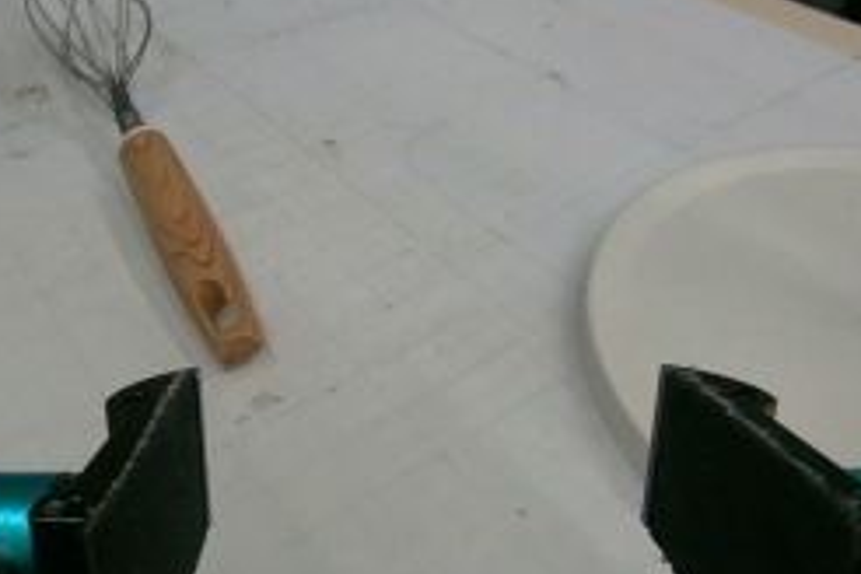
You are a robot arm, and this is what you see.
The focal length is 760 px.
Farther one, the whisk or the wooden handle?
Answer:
The whisk, it's more distant.
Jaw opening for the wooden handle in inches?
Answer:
Best guess: 0.8 inches.
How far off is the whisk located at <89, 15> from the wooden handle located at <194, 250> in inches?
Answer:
It's about 10.2 inches.
